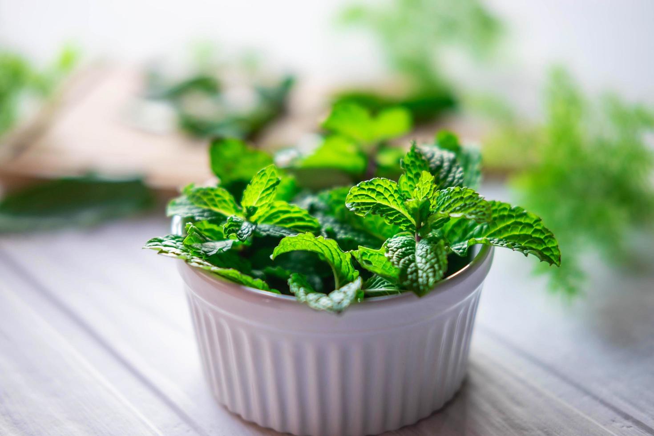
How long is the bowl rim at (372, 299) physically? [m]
Around 0.087 m.
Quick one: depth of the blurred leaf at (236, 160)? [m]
Around 0.312 m.
